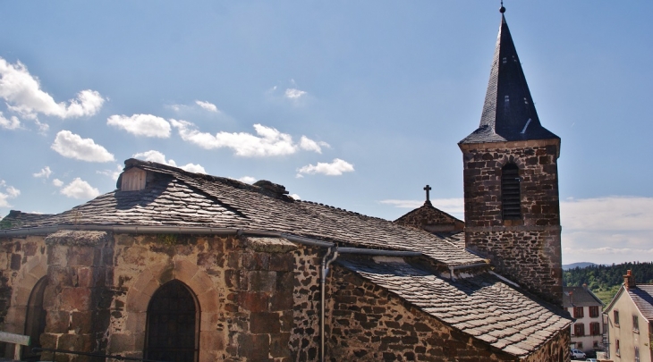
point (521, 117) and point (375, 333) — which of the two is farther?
point (521, 117)

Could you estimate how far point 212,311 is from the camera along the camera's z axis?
26.7 ft

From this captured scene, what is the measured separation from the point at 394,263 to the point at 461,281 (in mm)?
2426

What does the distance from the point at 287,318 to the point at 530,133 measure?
1334cm

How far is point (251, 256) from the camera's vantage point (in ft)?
25.8

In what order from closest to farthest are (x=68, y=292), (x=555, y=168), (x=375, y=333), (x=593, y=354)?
(x=68, y=292) < (x=375, y=333) < (x=555, y=168) < (x=593, y=354)

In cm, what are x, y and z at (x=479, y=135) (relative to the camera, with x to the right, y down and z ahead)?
(565, -168, 1880)

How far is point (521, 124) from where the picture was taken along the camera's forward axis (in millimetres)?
18500

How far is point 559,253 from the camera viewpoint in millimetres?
17625

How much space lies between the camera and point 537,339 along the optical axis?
9.95 meters

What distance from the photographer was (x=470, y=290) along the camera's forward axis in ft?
41.1

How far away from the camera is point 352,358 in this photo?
30.5 ft

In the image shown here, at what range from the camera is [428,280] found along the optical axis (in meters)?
11.6

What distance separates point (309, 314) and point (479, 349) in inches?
115

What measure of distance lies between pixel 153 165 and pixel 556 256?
1398 cm

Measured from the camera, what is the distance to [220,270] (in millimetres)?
8180

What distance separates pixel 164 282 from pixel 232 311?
3.94 feet

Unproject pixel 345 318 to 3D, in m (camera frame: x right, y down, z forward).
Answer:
(0.36, 2.56, 9.48)

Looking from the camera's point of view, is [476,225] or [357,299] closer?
[357,299]

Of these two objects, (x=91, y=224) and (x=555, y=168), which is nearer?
(x=91, y=224)

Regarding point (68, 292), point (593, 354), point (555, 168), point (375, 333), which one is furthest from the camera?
point (593, 354)

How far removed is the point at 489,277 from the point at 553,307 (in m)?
2.25

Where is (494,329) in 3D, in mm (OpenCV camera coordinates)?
(3065, 2713, 9320)
